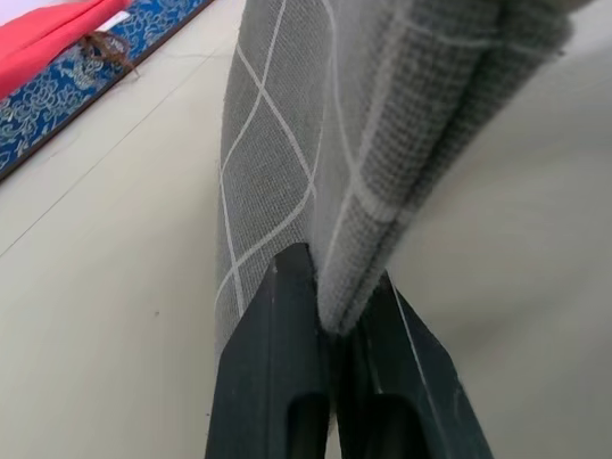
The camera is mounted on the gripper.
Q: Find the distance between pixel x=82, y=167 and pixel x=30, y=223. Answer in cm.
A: 5
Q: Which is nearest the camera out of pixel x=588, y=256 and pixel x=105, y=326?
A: pixel x=588, y=256
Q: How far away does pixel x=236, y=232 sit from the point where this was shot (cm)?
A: 13
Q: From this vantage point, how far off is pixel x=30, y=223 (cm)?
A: 26
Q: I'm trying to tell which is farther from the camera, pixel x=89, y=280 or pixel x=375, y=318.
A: pixel x=89, y=280
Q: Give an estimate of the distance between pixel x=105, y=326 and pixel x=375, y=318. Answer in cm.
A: 14
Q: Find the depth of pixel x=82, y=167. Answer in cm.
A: 29
